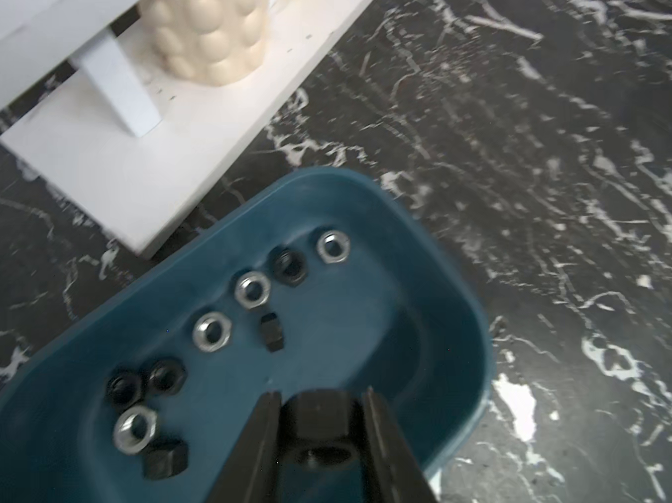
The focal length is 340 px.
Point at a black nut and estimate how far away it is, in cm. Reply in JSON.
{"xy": [166, 373], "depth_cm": 22.1}
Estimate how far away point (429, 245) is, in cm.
19.7
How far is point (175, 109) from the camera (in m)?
0.277
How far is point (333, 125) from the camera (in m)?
0.298
